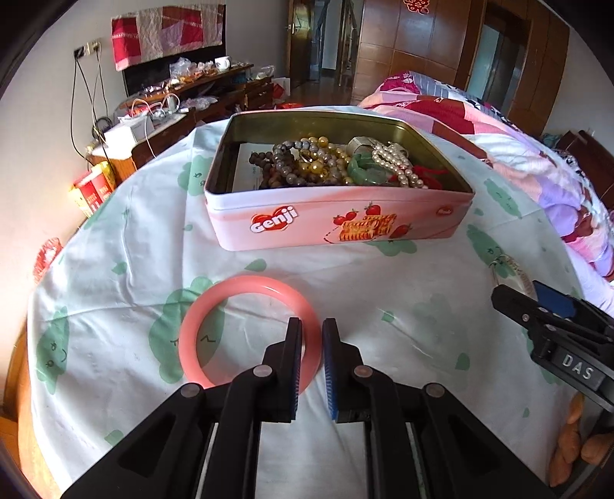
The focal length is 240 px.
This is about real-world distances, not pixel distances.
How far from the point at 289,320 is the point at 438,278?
10.9cm

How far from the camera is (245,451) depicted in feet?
0.140

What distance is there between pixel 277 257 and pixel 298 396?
86mm

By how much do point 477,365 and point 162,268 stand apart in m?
0.215

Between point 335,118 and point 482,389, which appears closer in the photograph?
point 482,389

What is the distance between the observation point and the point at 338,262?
0.153 m

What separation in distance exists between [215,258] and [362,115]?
212 millimetres

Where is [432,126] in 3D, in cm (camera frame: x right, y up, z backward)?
(28.6, 32.0, -42.6)

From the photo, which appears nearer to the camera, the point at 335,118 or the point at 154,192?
the point at 154,192

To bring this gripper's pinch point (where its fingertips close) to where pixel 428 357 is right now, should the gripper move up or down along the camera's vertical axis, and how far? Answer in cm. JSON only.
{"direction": "down", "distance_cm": 1.9}

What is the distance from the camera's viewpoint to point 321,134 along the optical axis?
0.235 meters

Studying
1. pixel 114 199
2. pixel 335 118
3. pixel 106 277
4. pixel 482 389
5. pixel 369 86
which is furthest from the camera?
pixel 369 86

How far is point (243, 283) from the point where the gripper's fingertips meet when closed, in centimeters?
4.5

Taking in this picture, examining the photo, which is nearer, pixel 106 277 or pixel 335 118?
pixel 106 277

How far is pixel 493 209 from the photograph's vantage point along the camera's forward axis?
0.205m

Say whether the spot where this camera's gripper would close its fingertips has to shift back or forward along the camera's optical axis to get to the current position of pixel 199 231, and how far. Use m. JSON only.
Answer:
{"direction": "forward", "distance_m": 0.029}

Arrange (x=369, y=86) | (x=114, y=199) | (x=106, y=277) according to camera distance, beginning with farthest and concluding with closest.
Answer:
(x=369, y=86)
(x=114, y=199)
(x=106, y=277)

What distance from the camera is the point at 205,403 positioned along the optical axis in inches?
2.44

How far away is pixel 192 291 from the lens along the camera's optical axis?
13.1cm

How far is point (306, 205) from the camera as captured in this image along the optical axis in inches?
5.19

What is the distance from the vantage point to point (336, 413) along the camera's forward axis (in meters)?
0.063

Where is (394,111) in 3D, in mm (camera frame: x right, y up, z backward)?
(220, 396, -489)

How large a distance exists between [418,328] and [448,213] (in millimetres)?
88

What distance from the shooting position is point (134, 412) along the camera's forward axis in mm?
80

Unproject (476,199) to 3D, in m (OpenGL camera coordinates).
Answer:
(0.190, 0.075, -0.213)

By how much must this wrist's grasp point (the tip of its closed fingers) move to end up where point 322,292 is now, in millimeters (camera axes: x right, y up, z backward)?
(8, 18, -9)

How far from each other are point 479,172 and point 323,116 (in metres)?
0.222
